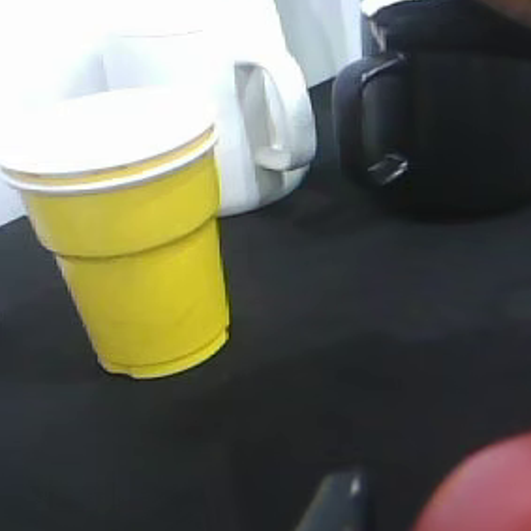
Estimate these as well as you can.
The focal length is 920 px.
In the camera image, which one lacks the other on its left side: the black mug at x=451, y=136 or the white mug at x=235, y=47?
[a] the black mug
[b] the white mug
b
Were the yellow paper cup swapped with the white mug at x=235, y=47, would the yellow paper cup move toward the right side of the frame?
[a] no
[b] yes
b
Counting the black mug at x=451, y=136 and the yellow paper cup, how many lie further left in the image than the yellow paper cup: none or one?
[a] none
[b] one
a
